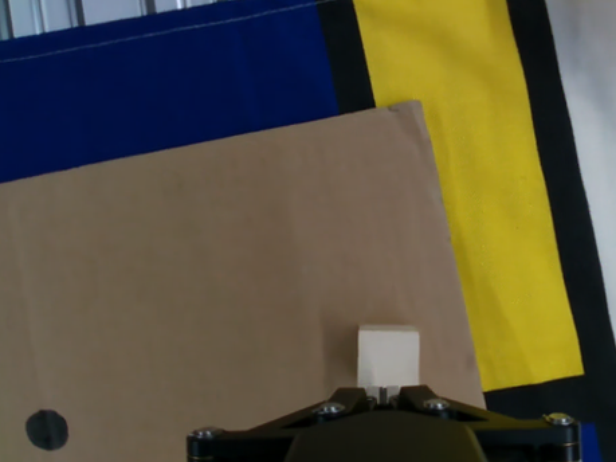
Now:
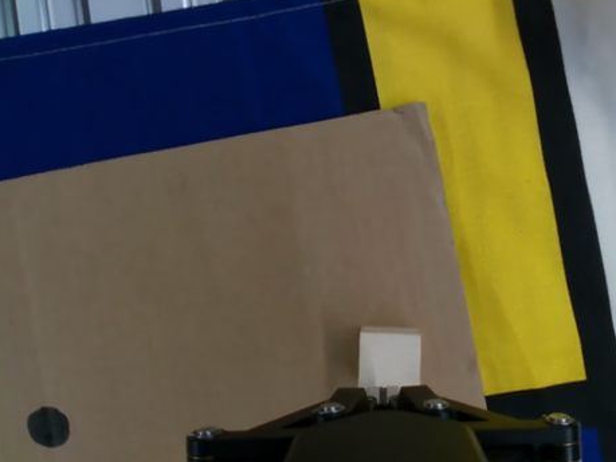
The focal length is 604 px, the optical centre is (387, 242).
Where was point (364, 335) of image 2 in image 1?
[362, 333]
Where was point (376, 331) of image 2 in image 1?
[374, 329]
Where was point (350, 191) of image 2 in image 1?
[347, 189]
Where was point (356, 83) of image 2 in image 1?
[350, 83]
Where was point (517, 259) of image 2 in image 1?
[513, 256]
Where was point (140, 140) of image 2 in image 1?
[135, 141]
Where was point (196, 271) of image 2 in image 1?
[194, 272]
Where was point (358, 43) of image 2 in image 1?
[353, 42]
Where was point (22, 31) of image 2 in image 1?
[16, 34]
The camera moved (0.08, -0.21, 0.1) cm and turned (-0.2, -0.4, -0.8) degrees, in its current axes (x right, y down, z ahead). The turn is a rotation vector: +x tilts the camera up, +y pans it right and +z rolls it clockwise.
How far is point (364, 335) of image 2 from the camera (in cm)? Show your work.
Match in image 1: (362, 333)
Lens distortion: small
Corrected for the turn = (362, 333) rotated by (0.2, 0.4, 0.8) degrees = (365, 330)
Shift in y = 330 − 335 = -5 px, too small to triangulate
Estimated depth ≈ 30.0 cm
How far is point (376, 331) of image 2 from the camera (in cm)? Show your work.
Match in image 1: (374, 329)
Lens distortion: small
Corrected for the turn = (374, 329) rotated by (0.2, 0.4, 0.8) degrees = (377, 327)
Shift in y = 327 − 331 = -4 px, too small to triangulate
Estimated depth ≈ 30.7 cm
